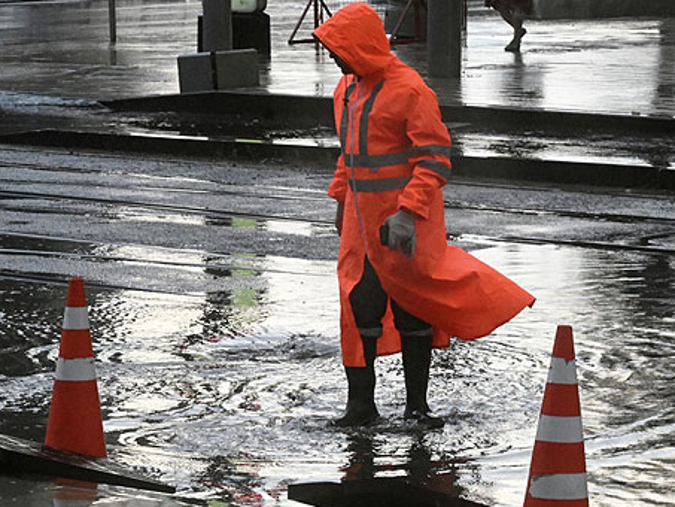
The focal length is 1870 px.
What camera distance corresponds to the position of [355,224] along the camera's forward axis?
7.07m

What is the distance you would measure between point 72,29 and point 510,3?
952 cm

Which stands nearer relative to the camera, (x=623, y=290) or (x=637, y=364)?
(x=637, y=364)

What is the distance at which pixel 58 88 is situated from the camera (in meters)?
20.7

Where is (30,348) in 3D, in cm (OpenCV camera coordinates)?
(-137, 42, 837)

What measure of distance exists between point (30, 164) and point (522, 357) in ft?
26.5

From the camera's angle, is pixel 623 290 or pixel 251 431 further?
pixel 623 290

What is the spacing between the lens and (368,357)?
7001 mm

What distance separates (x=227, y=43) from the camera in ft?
64.7

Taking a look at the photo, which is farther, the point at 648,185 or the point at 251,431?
the point at 648,185

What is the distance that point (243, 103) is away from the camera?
18.8 meters

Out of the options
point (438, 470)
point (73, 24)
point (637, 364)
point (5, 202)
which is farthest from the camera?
point (73, 24)

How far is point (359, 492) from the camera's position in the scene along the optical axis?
19.2 ft

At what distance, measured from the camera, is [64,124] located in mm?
17875

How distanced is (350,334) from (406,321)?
214 mm

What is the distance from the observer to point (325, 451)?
6649mm

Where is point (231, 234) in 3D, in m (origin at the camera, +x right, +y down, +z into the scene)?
(-0.65, -0.11, 11.54)

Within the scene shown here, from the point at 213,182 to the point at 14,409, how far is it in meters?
7.06

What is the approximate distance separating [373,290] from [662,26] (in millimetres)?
22350

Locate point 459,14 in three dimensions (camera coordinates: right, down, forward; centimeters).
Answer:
(131, -256, 1998)

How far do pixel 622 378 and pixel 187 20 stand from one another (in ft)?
81.5

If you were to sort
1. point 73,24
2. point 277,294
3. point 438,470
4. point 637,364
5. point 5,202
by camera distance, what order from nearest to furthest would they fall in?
point 438,470
point 637,364
point 277,294
point 5,202
point 73,24

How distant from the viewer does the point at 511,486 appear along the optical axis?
616 cm
